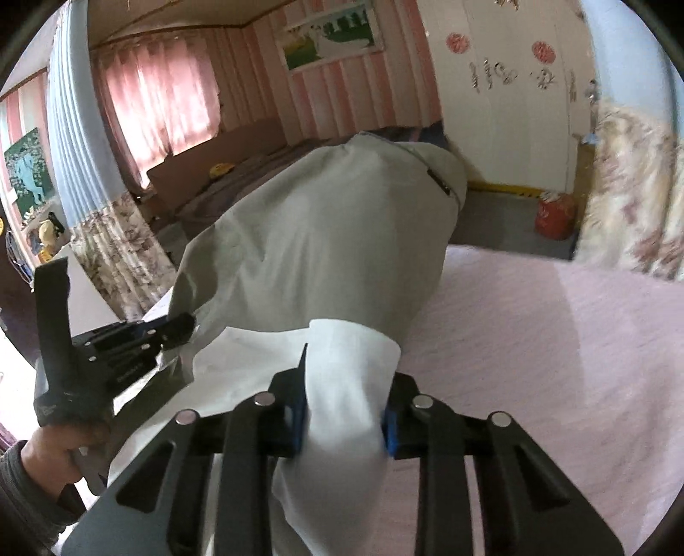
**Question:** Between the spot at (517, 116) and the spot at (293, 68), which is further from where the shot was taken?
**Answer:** spot at (293, 68)

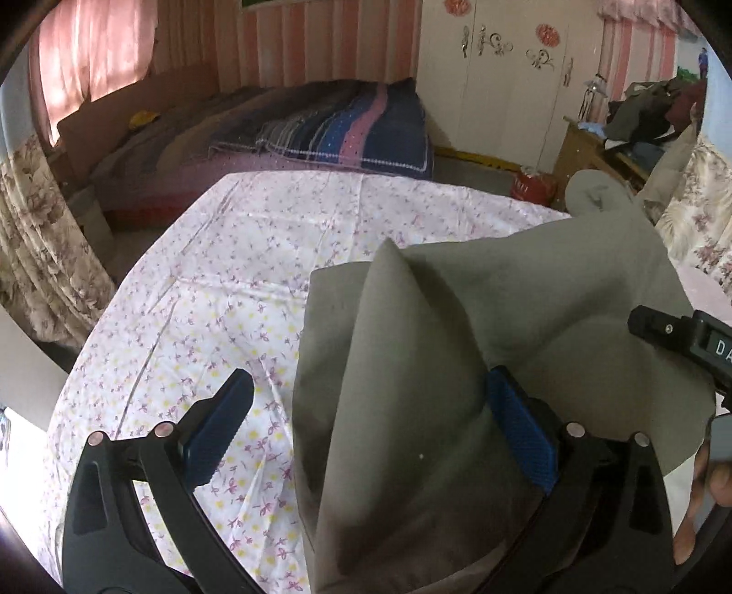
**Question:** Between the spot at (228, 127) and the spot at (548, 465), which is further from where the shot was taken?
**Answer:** spot at (228, 127)

